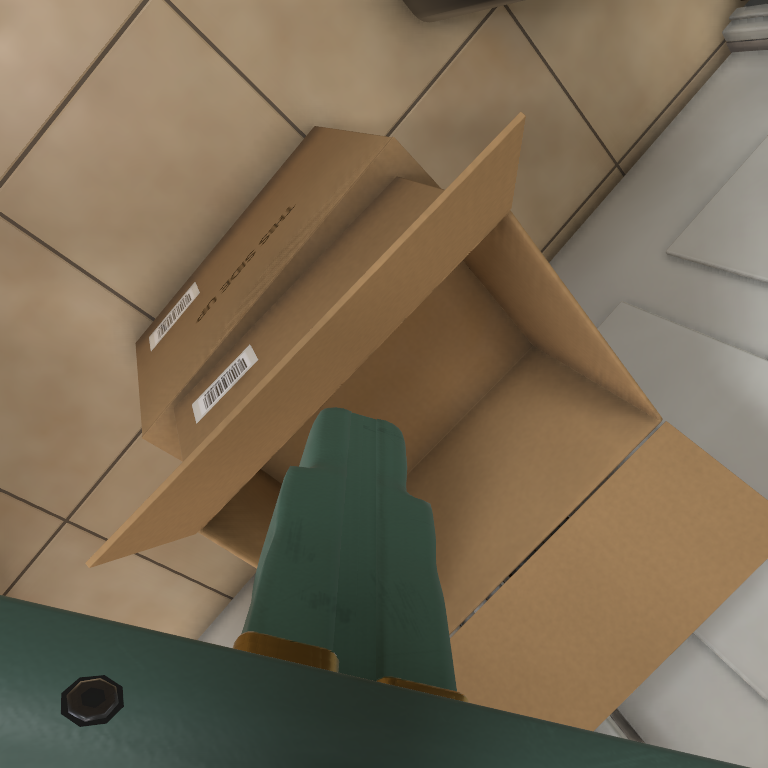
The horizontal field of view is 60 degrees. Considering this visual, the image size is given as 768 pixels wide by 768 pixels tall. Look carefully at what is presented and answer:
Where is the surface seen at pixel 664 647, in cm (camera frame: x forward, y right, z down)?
(50.4, 21.5, 20.2)

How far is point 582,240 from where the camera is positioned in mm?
982

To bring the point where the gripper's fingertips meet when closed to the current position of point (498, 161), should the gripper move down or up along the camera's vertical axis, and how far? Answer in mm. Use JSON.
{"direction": "up", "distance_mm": 127}

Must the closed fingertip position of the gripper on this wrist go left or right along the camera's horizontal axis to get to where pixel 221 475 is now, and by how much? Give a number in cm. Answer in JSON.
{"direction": "left", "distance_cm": 8.5}

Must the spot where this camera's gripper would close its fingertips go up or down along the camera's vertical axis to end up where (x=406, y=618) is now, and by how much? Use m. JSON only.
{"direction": "down", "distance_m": 0.017}

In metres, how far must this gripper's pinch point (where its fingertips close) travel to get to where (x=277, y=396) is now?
0.197

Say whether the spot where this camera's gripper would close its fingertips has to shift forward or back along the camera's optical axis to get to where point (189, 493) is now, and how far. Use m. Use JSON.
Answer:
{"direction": "forward", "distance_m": 0.201}

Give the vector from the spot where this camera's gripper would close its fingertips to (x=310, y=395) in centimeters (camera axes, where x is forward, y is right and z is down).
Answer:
(24.3, -3.6, -0.9)

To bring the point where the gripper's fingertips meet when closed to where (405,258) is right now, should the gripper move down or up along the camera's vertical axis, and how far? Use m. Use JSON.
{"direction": "up", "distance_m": 0.079}

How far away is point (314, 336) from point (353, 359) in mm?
96

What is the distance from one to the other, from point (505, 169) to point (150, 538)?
10.91 inches

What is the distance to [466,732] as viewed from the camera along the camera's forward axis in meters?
0.062

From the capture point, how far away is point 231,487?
417mm

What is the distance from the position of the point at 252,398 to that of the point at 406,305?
13.4cm

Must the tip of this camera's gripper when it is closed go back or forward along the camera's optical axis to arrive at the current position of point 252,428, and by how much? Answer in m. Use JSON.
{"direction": "forward", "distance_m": 0.200}

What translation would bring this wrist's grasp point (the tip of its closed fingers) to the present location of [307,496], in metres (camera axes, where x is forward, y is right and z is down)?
(-0.041, -0.005, 0.003)

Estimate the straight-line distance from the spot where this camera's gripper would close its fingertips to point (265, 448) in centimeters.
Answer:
26.6

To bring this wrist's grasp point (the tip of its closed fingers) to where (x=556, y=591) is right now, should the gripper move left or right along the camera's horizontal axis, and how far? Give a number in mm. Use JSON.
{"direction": "right", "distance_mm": 150}

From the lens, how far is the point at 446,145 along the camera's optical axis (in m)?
0.894

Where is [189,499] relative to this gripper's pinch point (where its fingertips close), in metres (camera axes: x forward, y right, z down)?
(0.210, -0.099, 0.048)
